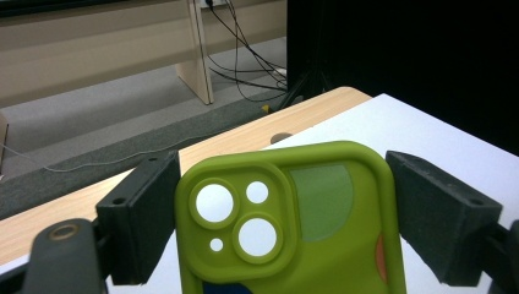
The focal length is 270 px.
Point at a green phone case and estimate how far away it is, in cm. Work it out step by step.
Pixel: (285, 211)
Opposite edges: (178, 234), (396, 214)
Apparent size = √((396 − 178)² + (234 − 214)²) = 219 px
Real size ≈ 7.2 cm
Distance = focal length × real size / apparent size = 270 × 7.2 / 219 = 8.9 cm
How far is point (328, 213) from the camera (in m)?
0.09
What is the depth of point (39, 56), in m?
1.22
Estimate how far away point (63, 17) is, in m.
1.18
